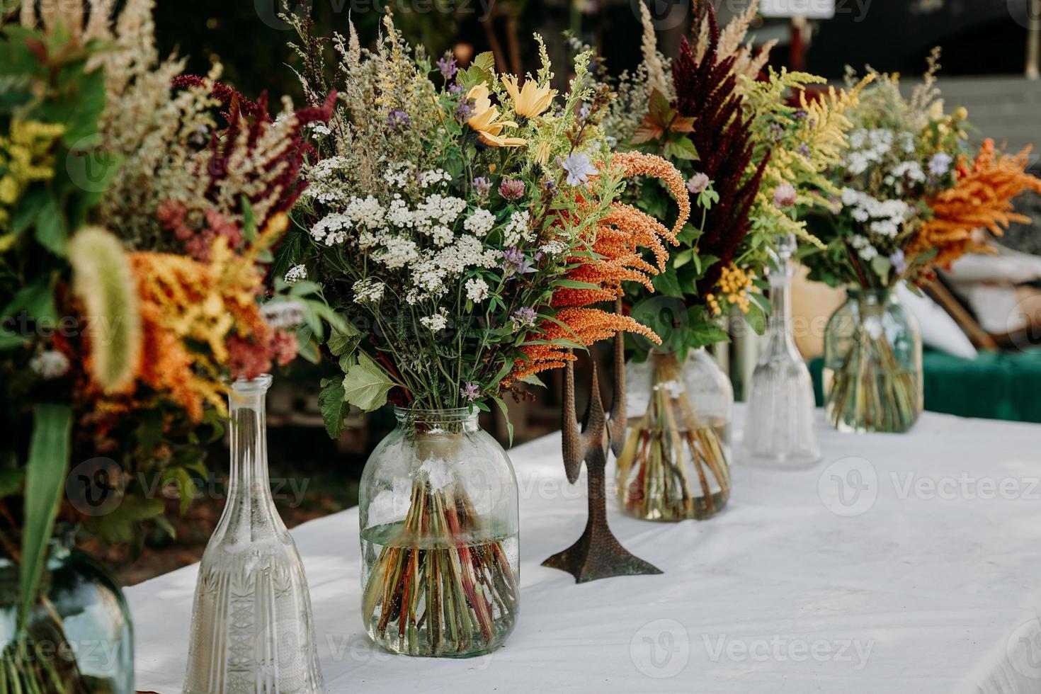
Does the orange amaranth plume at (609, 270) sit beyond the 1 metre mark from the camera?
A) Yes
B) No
A) Yes
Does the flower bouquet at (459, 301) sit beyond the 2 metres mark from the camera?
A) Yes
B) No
B) No
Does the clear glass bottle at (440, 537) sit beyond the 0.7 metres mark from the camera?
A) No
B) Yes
B) Yes
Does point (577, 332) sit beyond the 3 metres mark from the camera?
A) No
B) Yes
A) No
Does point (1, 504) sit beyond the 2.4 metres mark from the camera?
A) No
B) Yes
A) No
